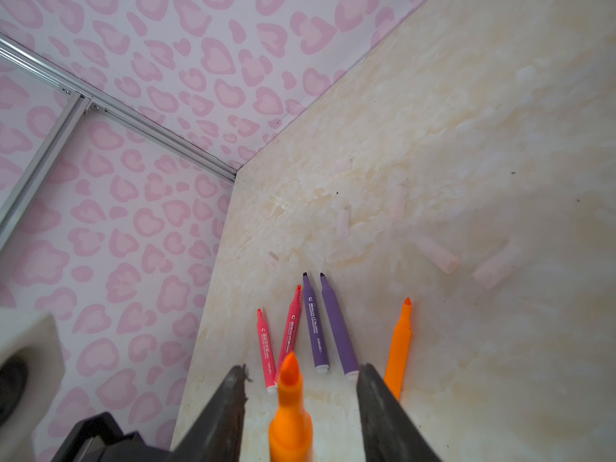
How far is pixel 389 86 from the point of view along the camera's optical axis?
1.245 ft

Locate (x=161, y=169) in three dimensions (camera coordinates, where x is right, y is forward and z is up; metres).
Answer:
(-0.409, 0.709, 0.161)

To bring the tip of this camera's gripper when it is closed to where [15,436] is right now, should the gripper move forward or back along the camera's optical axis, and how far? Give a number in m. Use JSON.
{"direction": "back", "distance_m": 0.028}

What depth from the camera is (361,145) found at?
38.0 cm

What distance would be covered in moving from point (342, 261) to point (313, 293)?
5.7 cm

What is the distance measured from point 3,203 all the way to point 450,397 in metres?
0.788

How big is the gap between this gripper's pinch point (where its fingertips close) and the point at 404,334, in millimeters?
170

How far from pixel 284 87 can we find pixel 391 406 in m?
0.604

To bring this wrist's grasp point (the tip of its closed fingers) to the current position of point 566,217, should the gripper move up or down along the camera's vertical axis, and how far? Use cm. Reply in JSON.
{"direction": "up", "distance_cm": 6.0}

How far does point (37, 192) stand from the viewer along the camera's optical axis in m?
0.509

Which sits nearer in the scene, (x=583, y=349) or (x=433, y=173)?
(x=583, y=349)

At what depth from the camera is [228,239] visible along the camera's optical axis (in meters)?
0.646

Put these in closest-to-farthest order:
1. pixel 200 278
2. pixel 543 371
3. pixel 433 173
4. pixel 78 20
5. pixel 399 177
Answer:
pixel 543 371, pixel 433 173, pixel 399 177, pixel 78 20, pixel 200 278

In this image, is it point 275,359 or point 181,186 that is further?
point 181,186

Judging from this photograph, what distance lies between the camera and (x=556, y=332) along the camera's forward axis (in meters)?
0.172

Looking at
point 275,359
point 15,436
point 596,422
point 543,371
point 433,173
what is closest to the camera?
point 15,436

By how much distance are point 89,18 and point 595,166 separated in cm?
76.9

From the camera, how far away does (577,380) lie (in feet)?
0.519

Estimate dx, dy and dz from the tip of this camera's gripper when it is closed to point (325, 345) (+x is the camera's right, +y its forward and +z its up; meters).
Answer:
(0.025, 0.210, -0.076)

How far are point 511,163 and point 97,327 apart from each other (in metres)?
0.752

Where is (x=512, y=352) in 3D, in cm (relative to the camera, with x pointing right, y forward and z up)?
(14.2, 18.4, -7.8)

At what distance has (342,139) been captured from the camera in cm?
42.0

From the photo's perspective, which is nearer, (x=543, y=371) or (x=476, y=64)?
(x=543, y=371)

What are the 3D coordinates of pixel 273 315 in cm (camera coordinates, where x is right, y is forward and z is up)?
(-5.4, 39.9, -12.3)

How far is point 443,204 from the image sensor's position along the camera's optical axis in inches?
10.14

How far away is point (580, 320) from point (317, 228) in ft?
0.925

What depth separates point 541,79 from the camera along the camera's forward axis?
0.229 metres
